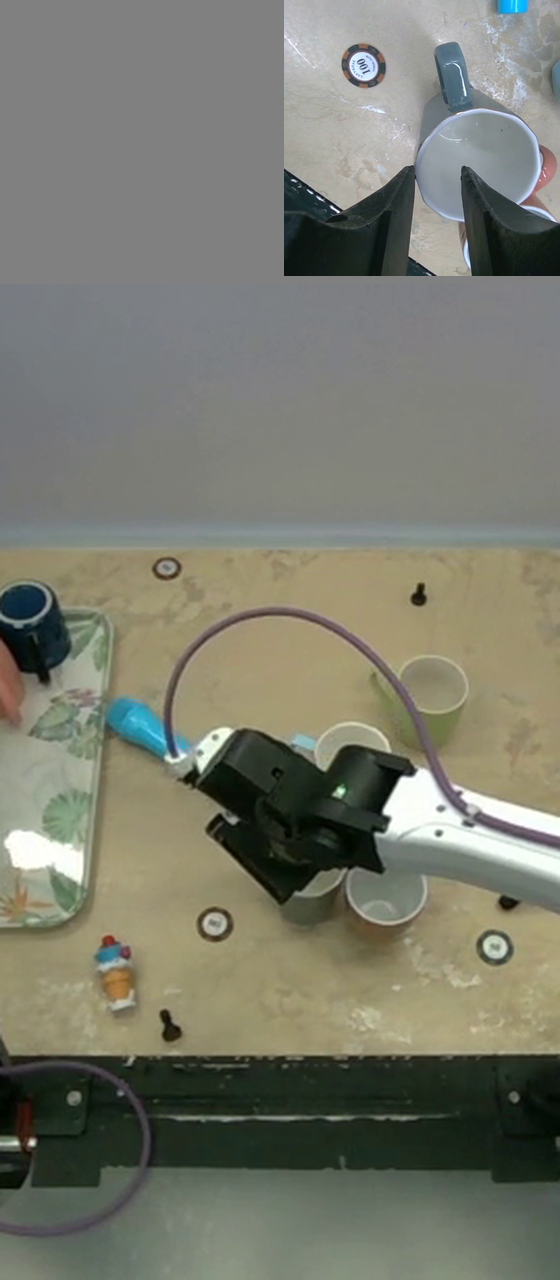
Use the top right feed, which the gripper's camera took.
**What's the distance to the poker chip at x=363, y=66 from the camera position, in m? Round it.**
0.24 meters.

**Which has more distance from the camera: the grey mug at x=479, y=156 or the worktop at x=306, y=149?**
The worktop.

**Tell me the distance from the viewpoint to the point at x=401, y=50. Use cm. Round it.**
23 centimeters.

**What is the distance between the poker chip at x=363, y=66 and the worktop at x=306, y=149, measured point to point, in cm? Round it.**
11 centimeters.

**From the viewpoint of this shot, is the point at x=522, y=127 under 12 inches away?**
Yes.

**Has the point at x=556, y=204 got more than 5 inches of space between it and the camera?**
Yes.

